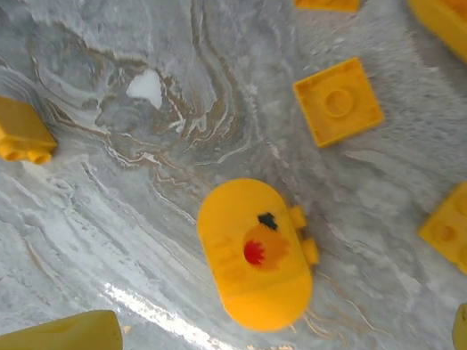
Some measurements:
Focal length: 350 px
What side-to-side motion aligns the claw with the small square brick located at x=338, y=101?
right by 25 millimetres
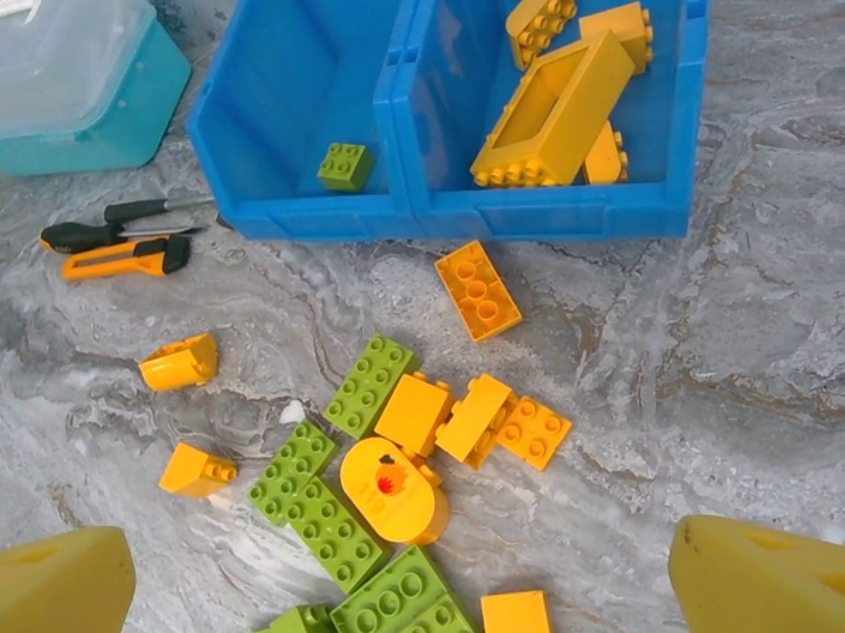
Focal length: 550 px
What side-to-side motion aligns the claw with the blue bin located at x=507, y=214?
right by 65 millimetres
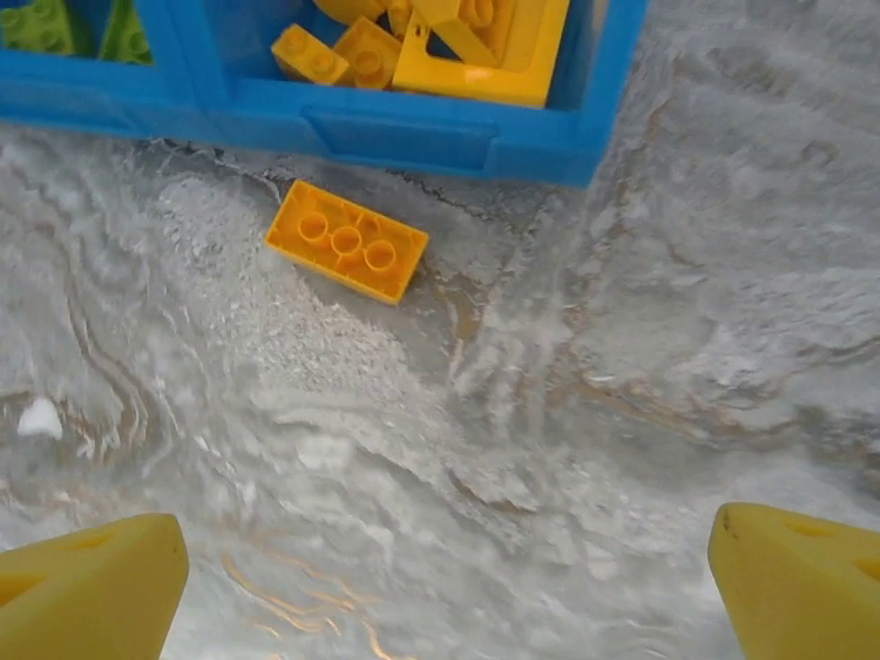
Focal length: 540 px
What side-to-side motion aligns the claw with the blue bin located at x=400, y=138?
left by 16 millimetres
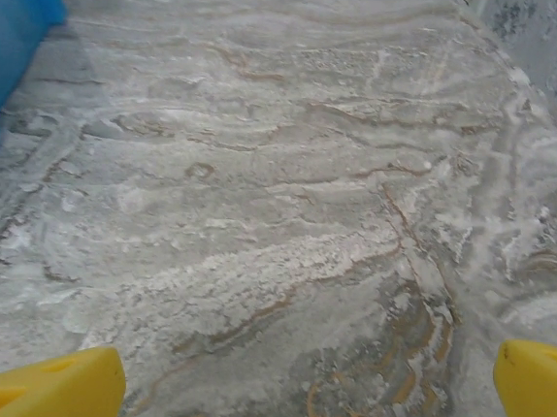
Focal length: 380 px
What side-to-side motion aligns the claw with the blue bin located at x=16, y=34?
left by 180 millimetres
